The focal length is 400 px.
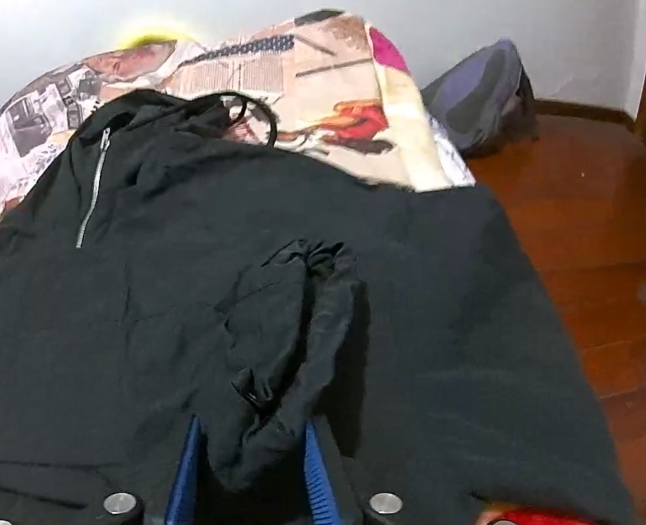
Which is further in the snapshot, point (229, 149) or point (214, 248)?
point (229, 149)

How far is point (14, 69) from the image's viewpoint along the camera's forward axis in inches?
43.67

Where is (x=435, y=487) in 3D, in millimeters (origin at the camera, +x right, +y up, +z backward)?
(48, -86, -138)

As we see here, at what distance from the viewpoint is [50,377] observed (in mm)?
197

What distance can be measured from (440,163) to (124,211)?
16.19 inches

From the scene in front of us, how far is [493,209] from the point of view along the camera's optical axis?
24.2 cm

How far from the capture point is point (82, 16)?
106.2 cm

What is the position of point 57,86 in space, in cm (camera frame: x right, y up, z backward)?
(-46.3, 35.3, -58.2)

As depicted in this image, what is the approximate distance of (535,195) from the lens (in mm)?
1176

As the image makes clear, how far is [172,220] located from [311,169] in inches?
4.15

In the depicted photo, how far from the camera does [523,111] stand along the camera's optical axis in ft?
4.202

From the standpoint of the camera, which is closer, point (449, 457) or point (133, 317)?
point (449, 457)

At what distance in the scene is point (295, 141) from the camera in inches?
18.34

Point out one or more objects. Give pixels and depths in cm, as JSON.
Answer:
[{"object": "patterned bedspread", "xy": [325, 63], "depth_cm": 60.6}]

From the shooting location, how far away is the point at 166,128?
13.90 inches

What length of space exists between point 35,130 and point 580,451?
782mm

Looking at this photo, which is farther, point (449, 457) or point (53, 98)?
point (53, 98)

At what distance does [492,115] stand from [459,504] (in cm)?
132.7
